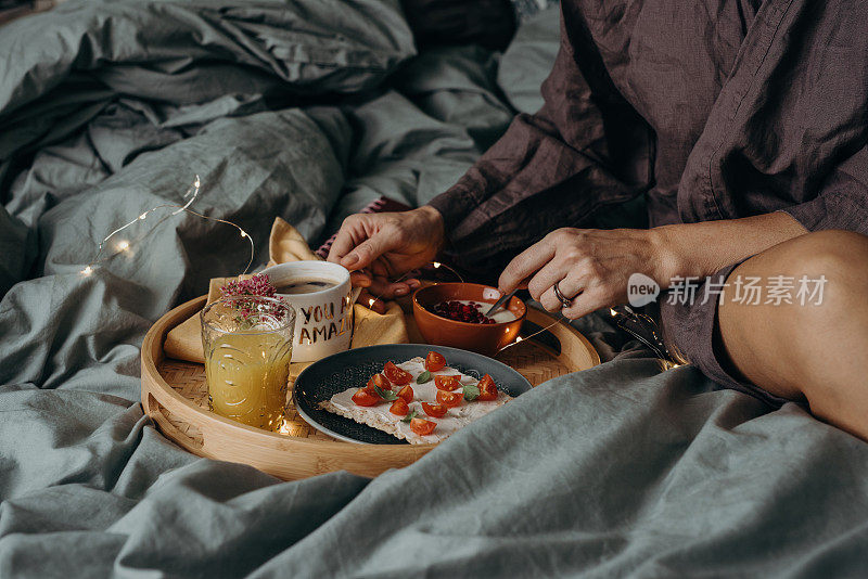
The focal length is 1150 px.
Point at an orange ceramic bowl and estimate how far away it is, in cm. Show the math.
Pixel: (466, 330)
Endpoints: (413, 308), (520, 329)
Size in pixels = √((520 - 413)² + (329 - 308)²) = 109 px
Physical size ≈ 10.2 cm
Distance from the camera = focal length × physical size / size in pixels = 1150 × 10.2 / 109 = 107.6 cm
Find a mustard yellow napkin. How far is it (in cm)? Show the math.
Pixel: (284, 254)
Endpoints: (169, 332), (399, 306)
Size in pixels = √((399 - 169)² + (332 - 306)²) = 231 px
Physical size ≈ 22.4 cm
Distance from the camera = focal length × physical size / size in pixels = 1150 × 22.4 / 231 = 111.5 cm
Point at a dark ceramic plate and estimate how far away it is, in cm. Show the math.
Pixel: (373, 363)
Endpoints: (295, 398), (523, 376)
Size in pixels = √((523 - 295)² + (398 - 376)²) = 229 px
Physical size ≈ 20.3 cm
Distance from the camera = focal length × physical size / size in pixels = 1150 × 20.3 / 229 = 101.9 cm
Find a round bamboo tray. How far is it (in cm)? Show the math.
Pixel: (302, 439)
Endpoints: (155, 420), (598, 361)
Size in pixels = √((598 - 155)² + (420 - 361)²) = 447 px
Physical size ≈ 36.8 cm
Distance from the camera = focal length × physical size / size in pixels = 1150 × 36.8 / 447 = 94.7 cm
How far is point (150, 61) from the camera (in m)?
1.39
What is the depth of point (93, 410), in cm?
100.4
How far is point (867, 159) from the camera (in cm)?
97.9
